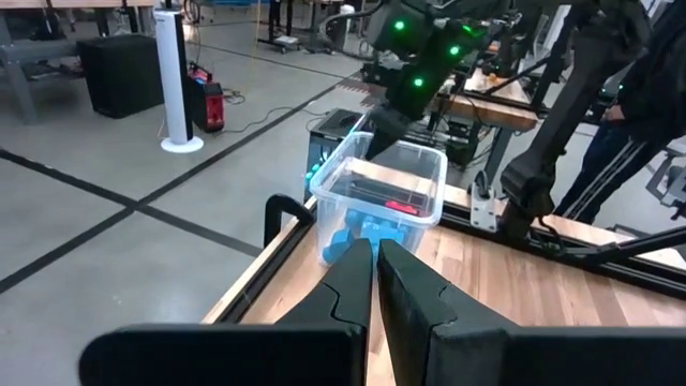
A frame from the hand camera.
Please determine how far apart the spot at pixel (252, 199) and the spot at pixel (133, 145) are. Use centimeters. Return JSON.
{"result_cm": 113.5}
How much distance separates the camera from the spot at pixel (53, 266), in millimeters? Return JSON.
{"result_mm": 1533}
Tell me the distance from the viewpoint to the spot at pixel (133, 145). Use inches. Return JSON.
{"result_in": 100.7}
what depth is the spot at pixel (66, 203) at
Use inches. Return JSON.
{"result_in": 75.4}
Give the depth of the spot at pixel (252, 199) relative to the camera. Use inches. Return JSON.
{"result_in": 85.7}
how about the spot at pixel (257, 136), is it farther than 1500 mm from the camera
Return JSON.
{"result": true}
